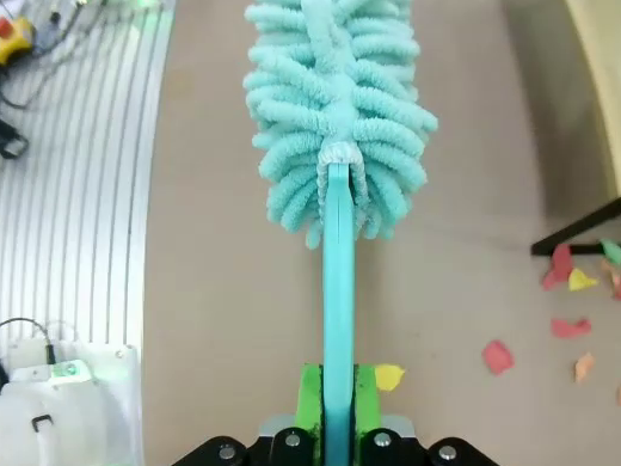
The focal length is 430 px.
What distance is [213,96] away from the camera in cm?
46.1

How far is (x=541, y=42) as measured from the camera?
0.437 meters

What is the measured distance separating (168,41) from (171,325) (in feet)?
1.132

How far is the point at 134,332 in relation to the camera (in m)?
0.555

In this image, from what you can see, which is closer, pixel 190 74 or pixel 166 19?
pixel 190 74

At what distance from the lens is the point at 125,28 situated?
674 millimetres

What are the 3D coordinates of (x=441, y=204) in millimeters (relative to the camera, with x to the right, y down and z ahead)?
(128, -28, 409)

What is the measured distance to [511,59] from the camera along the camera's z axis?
435 mm

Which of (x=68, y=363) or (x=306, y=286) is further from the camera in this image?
(x=68, y=363)

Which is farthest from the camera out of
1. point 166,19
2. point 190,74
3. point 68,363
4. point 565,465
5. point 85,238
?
point 166,19

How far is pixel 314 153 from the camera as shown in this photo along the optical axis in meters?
0.134

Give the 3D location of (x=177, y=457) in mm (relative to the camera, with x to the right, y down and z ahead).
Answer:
(-137, 227, 384)

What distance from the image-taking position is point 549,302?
0.377 m

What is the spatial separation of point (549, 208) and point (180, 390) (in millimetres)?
418

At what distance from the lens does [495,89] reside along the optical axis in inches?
16.89

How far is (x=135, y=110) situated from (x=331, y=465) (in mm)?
650

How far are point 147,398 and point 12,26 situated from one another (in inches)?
30.24

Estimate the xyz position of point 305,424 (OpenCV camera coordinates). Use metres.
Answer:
(-0.001, 0.052, 0.109)

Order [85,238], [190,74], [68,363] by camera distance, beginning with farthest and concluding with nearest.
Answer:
1. [85,238]
2. [68,363]
3. [190,74]

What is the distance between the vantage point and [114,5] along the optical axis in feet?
2.202

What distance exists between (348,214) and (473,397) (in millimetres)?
323

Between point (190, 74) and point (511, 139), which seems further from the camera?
point (190, 74)
